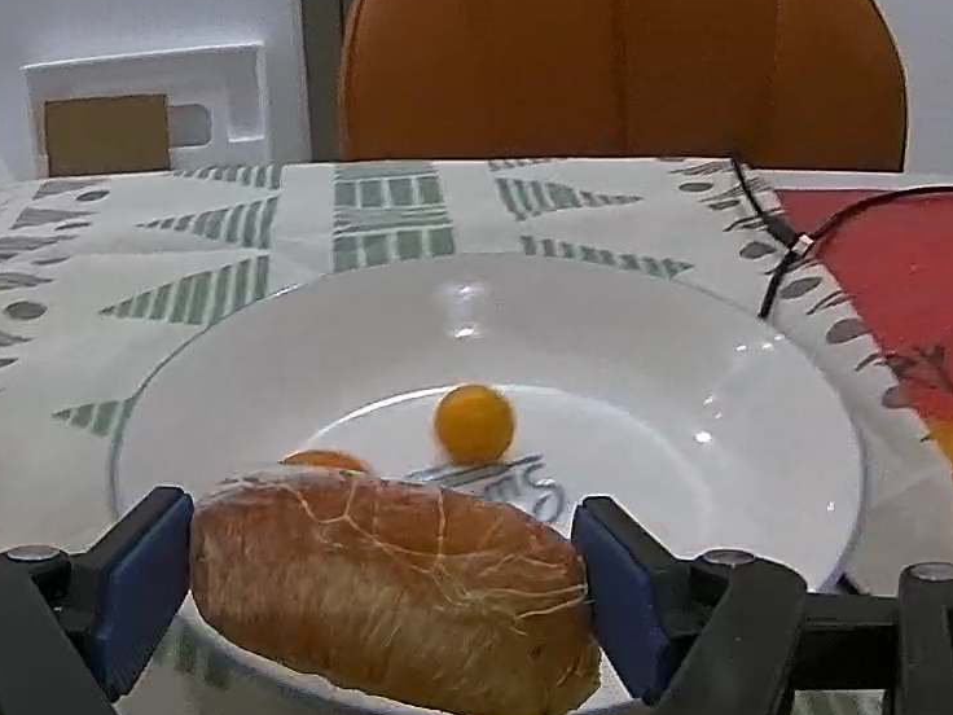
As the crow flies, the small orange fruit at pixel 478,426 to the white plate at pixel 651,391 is 0.061 m.
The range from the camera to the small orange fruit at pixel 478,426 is 0.289 m.
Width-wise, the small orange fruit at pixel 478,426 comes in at 0.024 m.
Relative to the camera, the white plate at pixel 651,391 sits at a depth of 0.305 m.
